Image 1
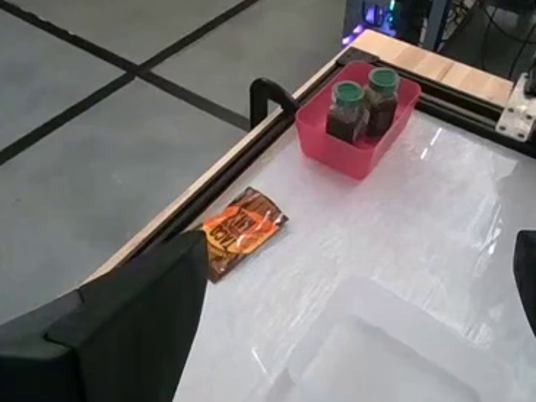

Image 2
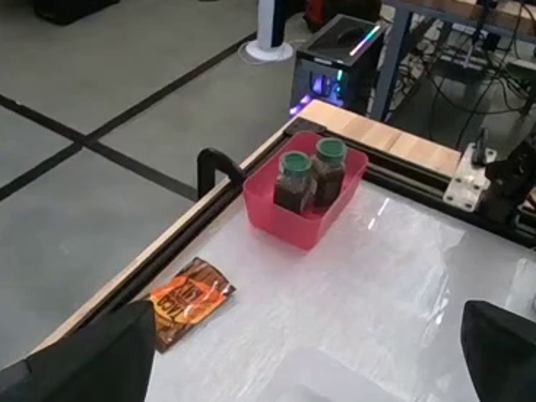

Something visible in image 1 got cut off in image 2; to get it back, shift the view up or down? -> Down
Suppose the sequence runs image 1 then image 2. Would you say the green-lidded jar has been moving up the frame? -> No
